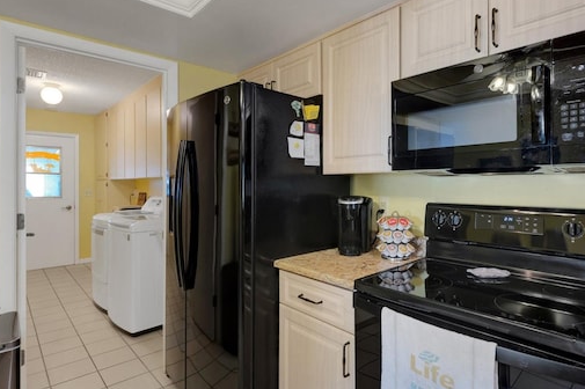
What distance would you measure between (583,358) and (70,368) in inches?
117

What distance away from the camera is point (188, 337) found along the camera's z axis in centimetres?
197

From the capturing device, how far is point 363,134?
1.62 meters

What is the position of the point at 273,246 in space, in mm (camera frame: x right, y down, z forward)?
(-86, 255, 1678)

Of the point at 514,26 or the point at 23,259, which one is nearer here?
the point at 514,26

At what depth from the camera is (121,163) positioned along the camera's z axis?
4.20 meters

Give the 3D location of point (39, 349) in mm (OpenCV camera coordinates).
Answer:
(-1969, 1209, 2815)

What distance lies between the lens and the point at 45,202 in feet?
17.4

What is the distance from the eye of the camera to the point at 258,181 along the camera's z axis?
1608 millimetres

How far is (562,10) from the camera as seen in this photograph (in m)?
0.99

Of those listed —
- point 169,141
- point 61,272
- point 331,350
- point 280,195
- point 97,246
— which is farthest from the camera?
point 61,272

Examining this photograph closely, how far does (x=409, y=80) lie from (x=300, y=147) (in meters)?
0.66

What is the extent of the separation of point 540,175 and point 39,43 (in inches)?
104

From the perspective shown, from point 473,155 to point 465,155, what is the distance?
3cm

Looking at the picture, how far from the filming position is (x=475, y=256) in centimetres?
147

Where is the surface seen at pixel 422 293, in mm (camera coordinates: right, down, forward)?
(452, 341, 1132)

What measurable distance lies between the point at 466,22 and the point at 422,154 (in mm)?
535

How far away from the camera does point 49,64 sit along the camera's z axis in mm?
3070

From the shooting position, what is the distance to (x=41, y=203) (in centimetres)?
527

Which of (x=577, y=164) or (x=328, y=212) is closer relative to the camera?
(x=577, y=164)

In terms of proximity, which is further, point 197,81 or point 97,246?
point 97,246

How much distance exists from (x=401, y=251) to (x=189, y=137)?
129 centimetres

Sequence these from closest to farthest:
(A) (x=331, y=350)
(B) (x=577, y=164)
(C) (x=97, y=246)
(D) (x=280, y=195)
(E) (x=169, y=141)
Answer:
(B) (x=577, y=164), (A) (x=331, y=350), (D) (x=280, y=195), (E) (x=169, y=141), (C) (x=97, y=246)
